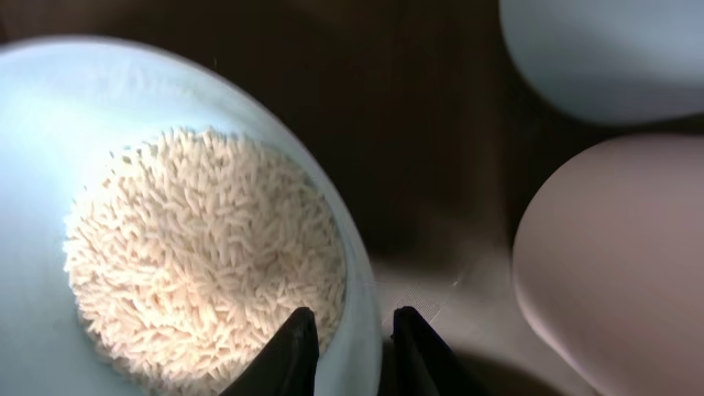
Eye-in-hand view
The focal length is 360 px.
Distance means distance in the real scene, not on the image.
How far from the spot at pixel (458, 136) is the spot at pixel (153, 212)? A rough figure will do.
10 centimeters.

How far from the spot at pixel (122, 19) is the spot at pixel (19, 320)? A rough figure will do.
10 centimeters.

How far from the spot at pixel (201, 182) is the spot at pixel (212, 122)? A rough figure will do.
2 centimeters.

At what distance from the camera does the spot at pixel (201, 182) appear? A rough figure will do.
11 centimeters.

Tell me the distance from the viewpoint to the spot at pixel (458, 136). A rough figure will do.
11 centimeters.

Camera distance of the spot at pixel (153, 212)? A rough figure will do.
11 centimeters.

